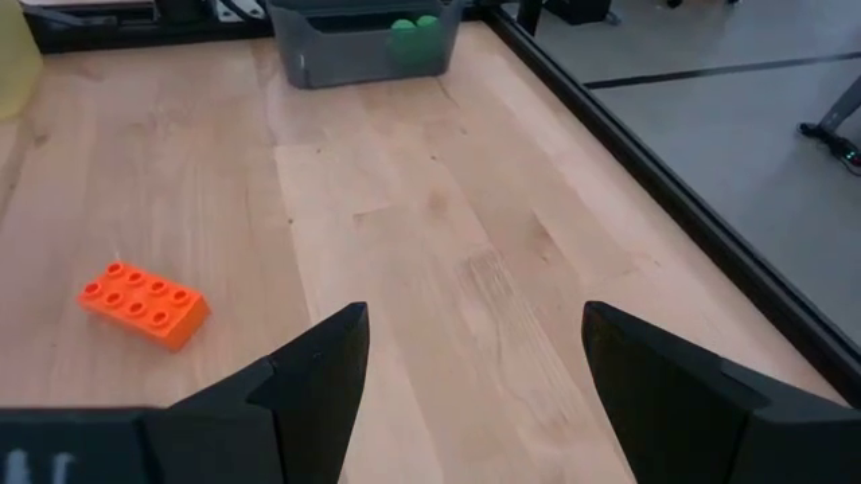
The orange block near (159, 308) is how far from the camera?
Roughly 244 mm.

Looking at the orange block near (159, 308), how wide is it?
Roughly 32 mm.

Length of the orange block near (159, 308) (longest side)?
Roughly 66 mm.

